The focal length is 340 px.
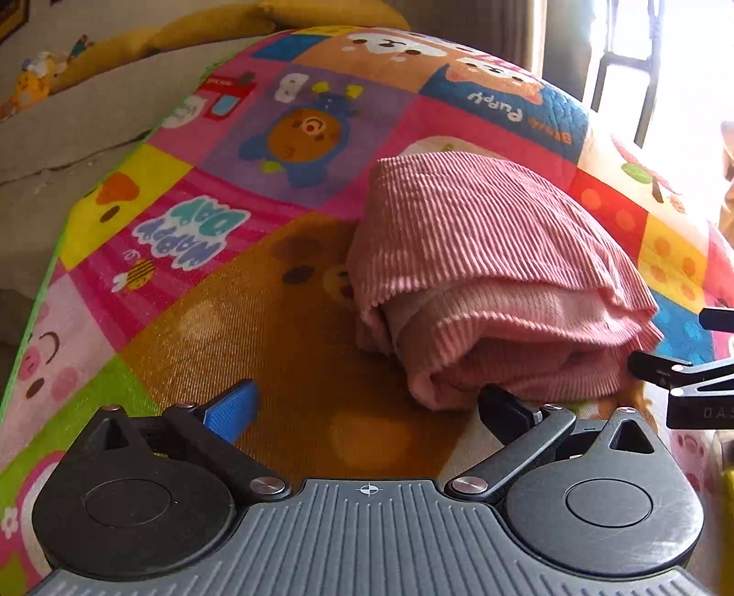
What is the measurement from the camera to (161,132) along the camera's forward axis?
0.384 meters

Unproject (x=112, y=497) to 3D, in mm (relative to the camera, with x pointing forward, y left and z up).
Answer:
(45, 50, -38)

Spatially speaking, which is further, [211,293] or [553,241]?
[211,293]

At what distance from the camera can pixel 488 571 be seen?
0.124 ft

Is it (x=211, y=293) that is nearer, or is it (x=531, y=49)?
(x=211, y=293)

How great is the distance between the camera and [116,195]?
0.339 meters

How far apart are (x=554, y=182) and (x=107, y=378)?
405 millimetres

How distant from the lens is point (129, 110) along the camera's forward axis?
0.730 meters

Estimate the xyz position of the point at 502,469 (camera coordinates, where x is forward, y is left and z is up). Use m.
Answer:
(0.067, -0.031, -0.038)

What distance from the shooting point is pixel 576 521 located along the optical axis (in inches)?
1.72

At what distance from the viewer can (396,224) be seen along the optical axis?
170 mm

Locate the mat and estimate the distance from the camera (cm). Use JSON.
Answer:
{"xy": [220, 311], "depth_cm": 18.9}

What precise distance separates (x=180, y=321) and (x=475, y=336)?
0.167m

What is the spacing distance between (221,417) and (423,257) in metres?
0.103

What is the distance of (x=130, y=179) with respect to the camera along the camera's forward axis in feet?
1.161

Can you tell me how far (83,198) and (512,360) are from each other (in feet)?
1.728

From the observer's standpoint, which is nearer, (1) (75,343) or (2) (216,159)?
(1) (75,343)

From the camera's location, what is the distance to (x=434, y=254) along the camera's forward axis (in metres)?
0.147
